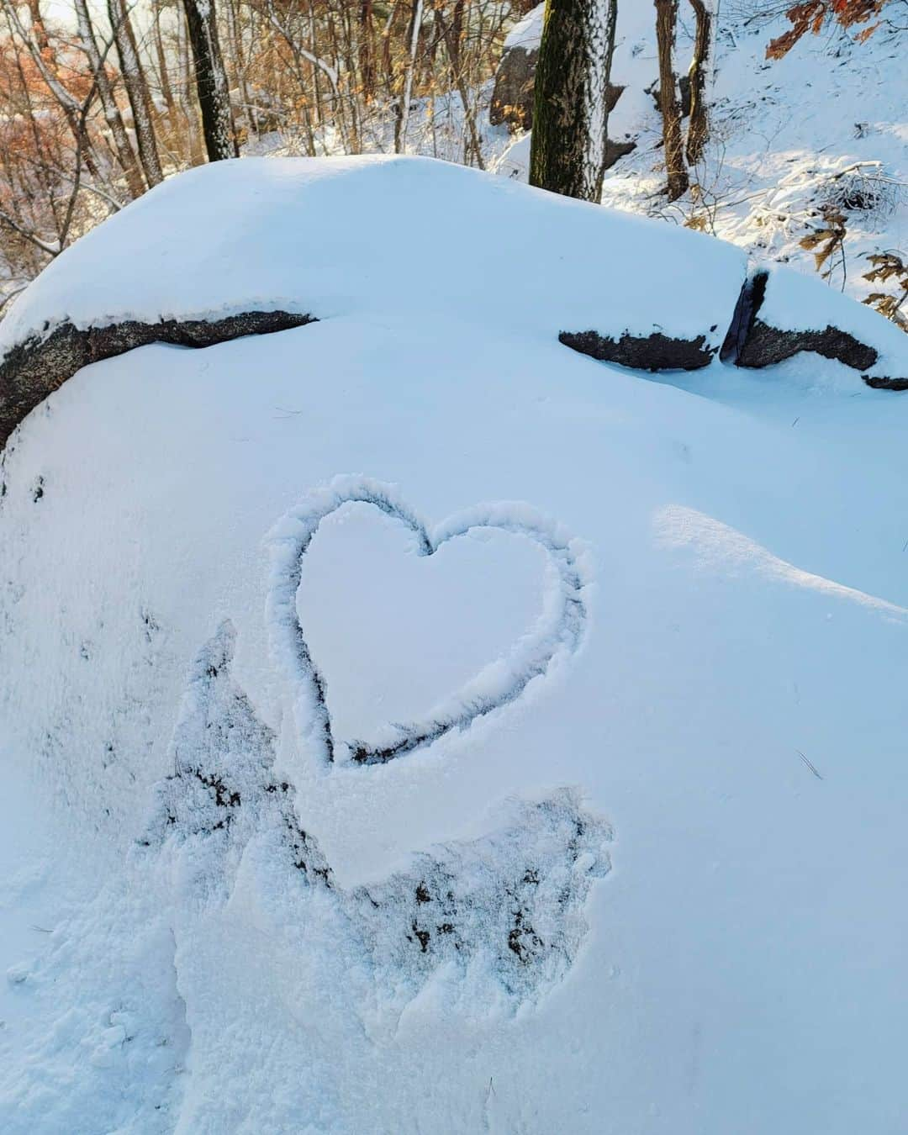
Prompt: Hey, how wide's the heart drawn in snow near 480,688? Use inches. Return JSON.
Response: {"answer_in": 14.2}

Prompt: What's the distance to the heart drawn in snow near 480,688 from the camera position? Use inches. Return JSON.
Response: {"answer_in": 33.1}

